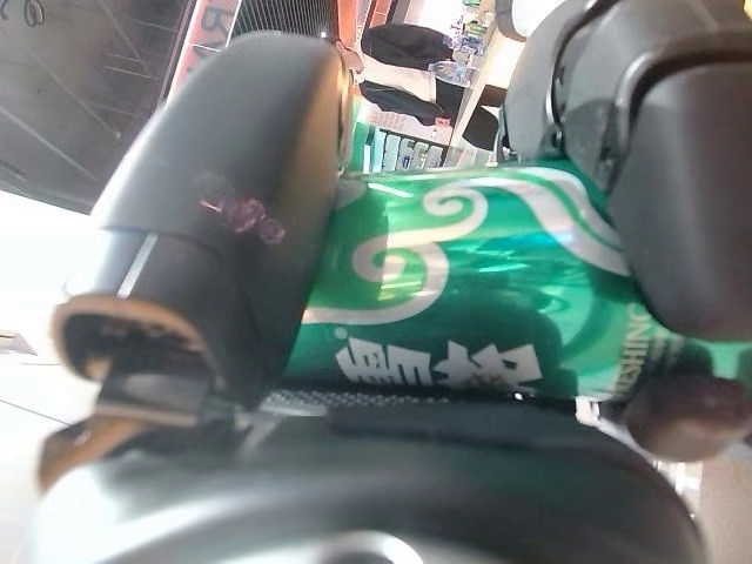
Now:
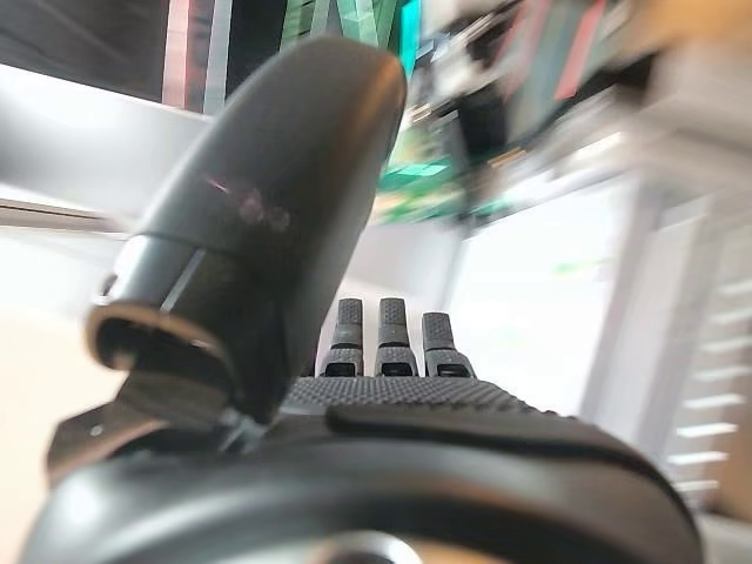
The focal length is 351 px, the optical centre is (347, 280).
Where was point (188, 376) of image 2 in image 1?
on the gripper
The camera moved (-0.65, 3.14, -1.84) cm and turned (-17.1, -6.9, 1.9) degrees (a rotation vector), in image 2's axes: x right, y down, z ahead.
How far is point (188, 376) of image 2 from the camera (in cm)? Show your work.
Same point in image 1: it moves with the camera, so can't triangulate
Estimated depth: about 5.1 cm
